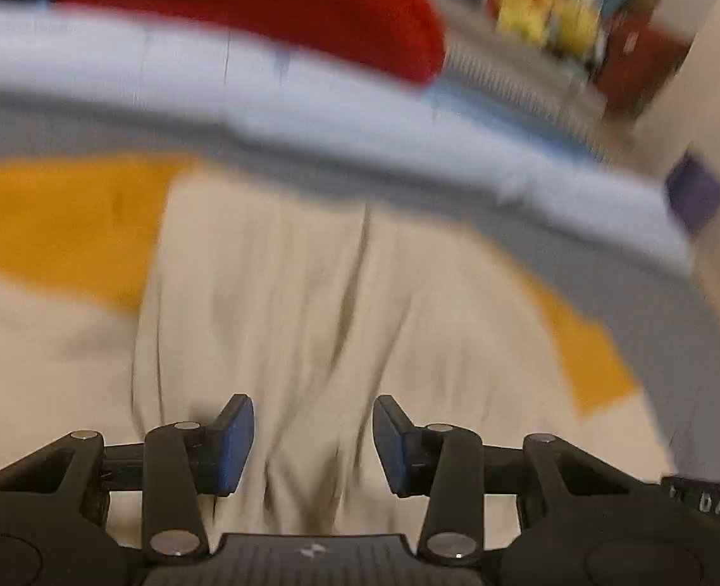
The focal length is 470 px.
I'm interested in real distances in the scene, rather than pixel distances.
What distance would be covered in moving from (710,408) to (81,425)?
0.744m

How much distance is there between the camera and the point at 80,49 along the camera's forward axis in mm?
348

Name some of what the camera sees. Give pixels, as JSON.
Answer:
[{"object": "large cream garment", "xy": [305, 300]}]

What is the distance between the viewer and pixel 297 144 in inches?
16.70

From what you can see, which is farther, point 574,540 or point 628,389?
point 628,389

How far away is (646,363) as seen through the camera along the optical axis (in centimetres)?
50.1

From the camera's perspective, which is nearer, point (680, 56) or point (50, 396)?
point (50, 396)

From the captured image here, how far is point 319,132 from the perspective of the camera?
1.460ft

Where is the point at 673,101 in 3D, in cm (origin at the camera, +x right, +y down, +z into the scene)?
(99.4, -58.5, 112.0)

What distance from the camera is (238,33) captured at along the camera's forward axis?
0.480 m

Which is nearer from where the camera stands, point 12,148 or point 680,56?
point 12,148

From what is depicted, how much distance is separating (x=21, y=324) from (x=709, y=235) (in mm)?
1567

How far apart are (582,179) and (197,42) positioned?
25.74 inches

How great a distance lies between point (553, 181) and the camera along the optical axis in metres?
0.656

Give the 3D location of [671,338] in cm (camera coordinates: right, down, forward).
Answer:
(48.1, 7.0, 59.6)

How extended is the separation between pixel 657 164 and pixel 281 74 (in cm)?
128.3

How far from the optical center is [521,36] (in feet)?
3.344

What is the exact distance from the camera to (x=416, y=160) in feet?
1.619
